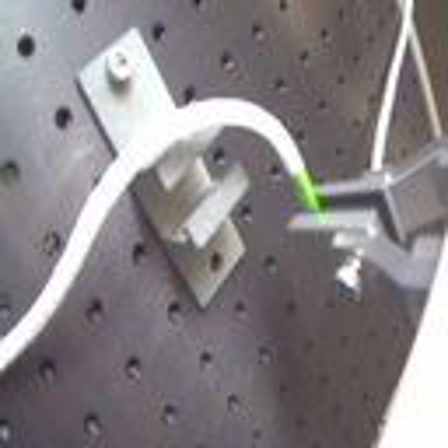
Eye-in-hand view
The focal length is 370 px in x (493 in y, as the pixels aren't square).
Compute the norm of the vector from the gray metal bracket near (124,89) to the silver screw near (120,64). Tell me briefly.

Just about 0.7 centimeters.

